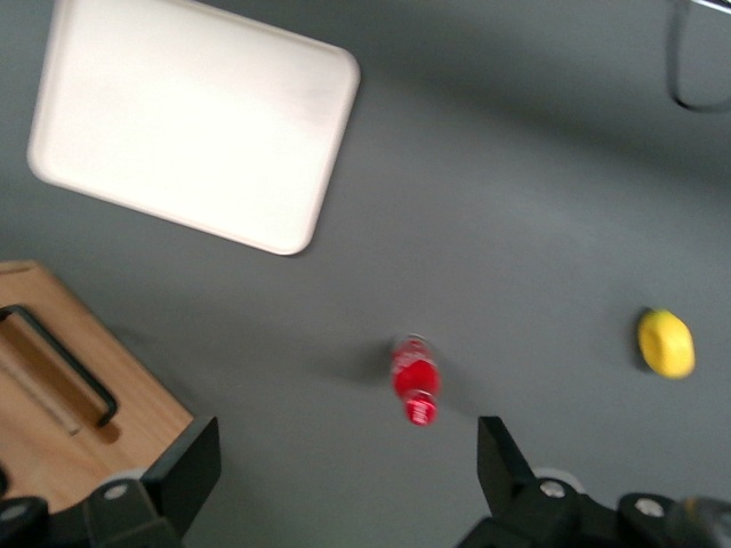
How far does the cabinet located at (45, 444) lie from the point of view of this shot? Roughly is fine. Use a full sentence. Measured from the camera, the cabinet located at (45, 444) is 42 cm away.
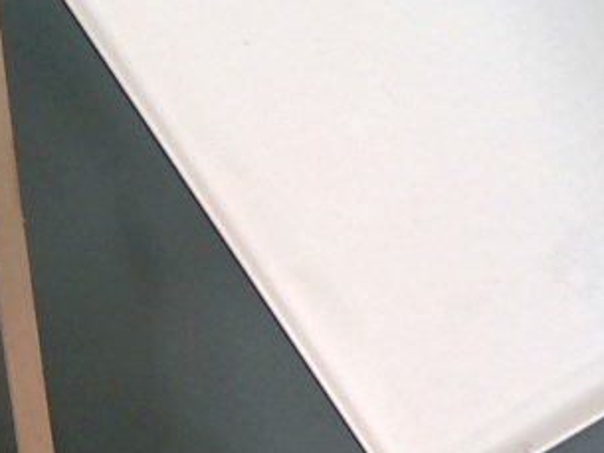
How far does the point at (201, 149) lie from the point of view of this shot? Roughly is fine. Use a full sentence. Measured from the camera, the point at (201, 149) is 38 cm away.
